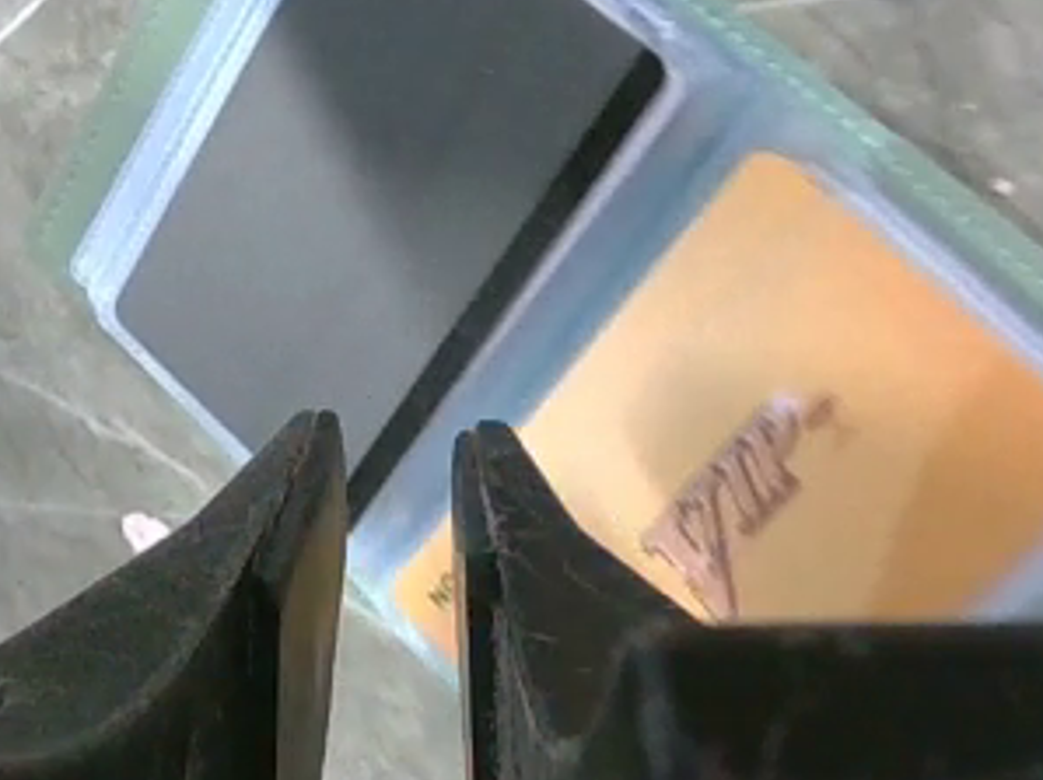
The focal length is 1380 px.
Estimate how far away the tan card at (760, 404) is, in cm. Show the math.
Actual span ≈ 5.9 cm
Opposite edges: (630, 294), (986, 594)
Span in the image = √((986 - 630)² + (594 - 294)²) = 466 px
Depth = focal length × actual span / span in the image = 1380 × 5.9 / 466 = 17.5 cm
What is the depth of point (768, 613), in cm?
18.1
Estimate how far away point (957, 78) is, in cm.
16.7
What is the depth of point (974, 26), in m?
0.165
